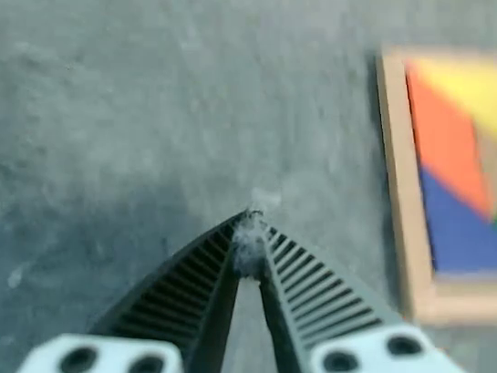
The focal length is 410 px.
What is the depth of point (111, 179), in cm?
16.6
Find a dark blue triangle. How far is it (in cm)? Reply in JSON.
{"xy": [468, 243], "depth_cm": 15.6}
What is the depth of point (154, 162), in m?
0.17
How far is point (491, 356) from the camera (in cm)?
14.8
